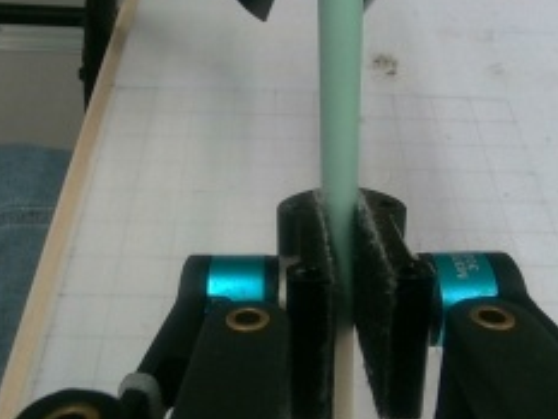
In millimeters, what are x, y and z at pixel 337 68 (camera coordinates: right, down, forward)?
(10, -23, 87)

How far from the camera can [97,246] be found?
0.814ft

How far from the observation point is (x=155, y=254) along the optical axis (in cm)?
24.6

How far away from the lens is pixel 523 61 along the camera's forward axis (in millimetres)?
344

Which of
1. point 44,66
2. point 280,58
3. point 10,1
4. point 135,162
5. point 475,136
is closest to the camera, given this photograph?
point 135,162

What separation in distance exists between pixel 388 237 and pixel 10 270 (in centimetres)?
30.5

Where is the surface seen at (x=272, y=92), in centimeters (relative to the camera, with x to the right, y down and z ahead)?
(-0.4, -7.0, 31.6)

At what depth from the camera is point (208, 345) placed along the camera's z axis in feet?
0.211

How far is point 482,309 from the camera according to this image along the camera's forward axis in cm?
7.2

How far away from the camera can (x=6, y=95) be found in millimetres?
1218

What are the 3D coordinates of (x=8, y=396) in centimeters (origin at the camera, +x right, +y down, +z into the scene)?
(-10.7, 7.4, 20.6)

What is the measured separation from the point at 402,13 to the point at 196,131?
0.599 ft

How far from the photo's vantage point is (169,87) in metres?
0.316

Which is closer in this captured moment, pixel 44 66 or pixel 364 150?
pixel 364 150

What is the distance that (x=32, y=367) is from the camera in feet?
0.698

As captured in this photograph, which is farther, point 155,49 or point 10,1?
point 10,1

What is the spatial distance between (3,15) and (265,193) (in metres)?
1.400

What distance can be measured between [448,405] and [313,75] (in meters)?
0.278

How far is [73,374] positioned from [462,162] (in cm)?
22.0

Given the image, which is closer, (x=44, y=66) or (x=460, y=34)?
(x=460, y=34)

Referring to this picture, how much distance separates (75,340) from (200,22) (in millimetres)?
230

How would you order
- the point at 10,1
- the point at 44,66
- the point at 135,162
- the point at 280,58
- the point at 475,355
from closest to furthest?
the point at 475,355, the point at 135,162, the point at 280,58, the point at 44,66, the point at 10,1

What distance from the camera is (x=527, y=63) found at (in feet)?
1.125
